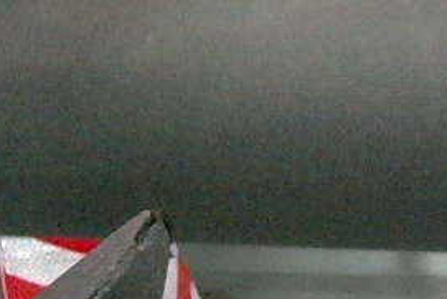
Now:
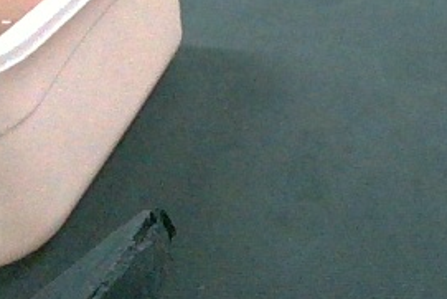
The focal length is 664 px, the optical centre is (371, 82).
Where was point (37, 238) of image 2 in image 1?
out of view
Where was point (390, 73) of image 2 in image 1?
out of view
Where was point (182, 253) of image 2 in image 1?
[126, 7]
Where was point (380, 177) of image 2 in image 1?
out of view
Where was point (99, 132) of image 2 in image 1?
out of view
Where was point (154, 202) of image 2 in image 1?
out of view
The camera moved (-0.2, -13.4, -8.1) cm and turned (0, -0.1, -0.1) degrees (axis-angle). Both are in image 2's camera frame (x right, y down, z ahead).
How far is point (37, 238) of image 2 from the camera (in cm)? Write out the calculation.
Same point in image 1: out of view, so can't triangulate
Depth by eye ≈ 36.3 cm
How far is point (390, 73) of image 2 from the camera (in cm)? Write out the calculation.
Same point in image 1: out of view, so can't triangulate
Depth by eye ≈ 55.7 cm
